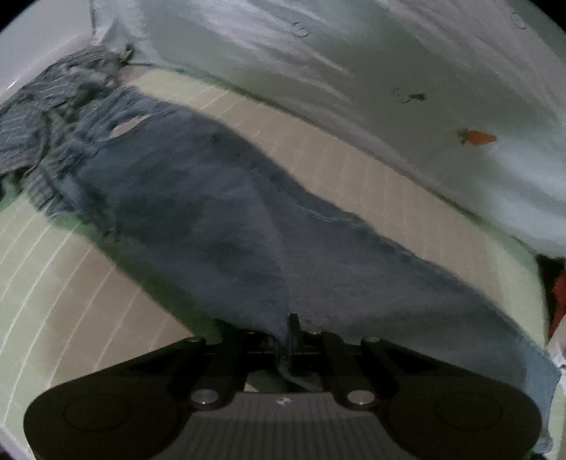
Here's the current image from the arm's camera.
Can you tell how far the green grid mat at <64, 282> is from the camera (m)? 0.184 m
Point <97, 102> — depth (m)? 0.304 m
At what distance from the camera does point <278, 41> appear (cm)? 32.2 cm
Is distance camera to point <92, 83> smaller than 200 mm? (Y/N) N
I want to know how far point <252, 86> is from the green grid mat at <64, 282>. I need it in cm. 43.6 cm
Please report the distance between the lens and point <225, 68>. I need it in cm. 39.6 cm
